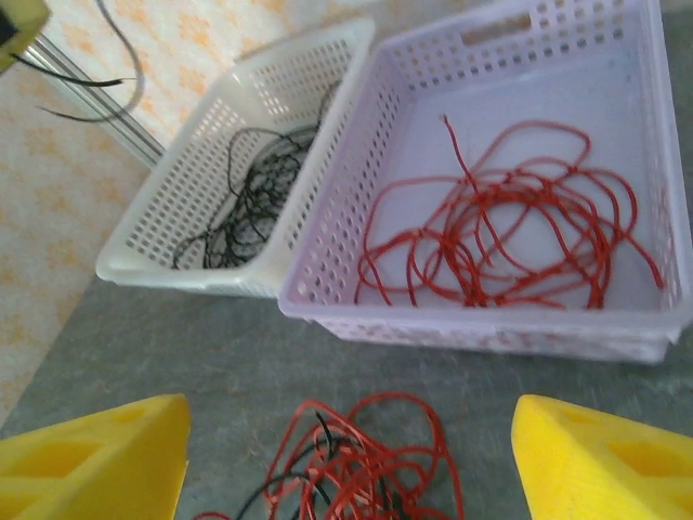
Question: So which is further, the spot at 587,482 or the spot at 132,397? Reply in plain English.
Answer: The spot at 132,397, I'd say.

Question: How far apart, point to point, are the spot at 261,143 and the spot at 457,223? Reply in plain English.
Answer: Straight line: 35.9 cm.

Question: Depth check: which is nearer the camera, the spot at 261,143 or the spot at 270,53? Reply in plain English.
Answer: It's the spot at 270,53.

Question: In this picture, how far from the camera is the spot at 457,223? Reply in plain English.
Answer: Approximately 37.7 cm.

Question: How far does the spot at 518,28 lie from the point of view of this shot? Reply in plain English.
Answer: I'd say 41.4 cm.

Question: Estimate the camera's range to the spot at 675,441. Reply in plain English.
Answer: About 6.9 cm from the camera.

